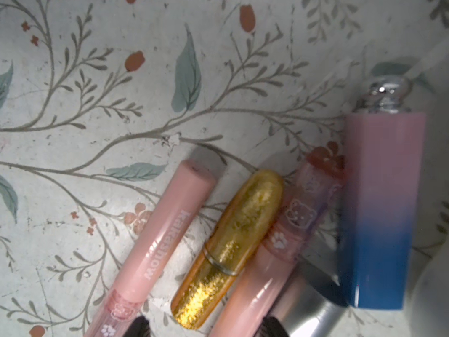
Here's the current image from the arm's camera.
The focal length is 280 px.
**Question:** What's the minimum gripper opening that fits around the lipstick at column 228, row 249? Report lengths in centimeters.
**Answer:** 1.8 centimeters

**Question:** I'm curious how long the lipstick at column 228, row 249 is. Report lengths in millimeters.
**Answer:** 77 millimeters

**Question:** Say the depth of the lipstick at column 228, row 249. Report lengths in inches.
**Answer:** 4.6 inches

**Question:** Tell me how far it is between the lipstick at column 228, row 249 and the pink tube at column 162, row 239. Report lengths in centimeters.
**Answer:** 2.9 centimeters

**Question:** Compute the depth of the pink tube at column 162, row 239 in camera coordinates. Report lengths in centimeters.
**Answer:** 12.4 centimeters

